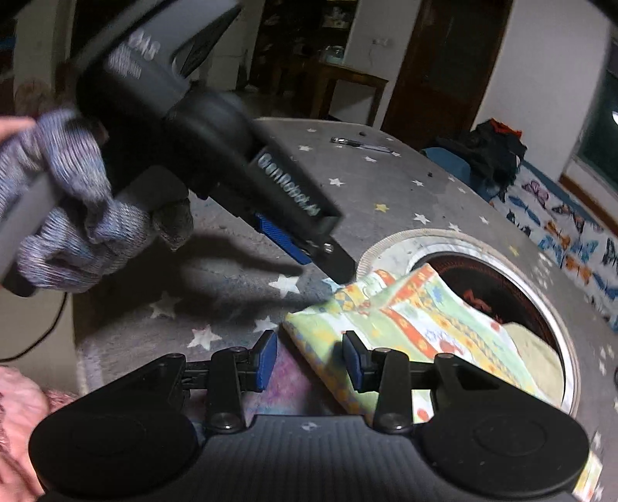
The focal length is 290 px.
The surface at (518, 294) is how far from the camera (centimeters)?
31.3
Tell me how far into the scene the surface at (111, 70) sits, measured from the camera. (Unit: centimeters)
6.4
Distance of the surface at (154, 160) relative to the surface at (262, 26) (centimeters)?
500.8
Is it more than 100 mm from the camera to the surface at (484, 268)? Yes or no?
yes
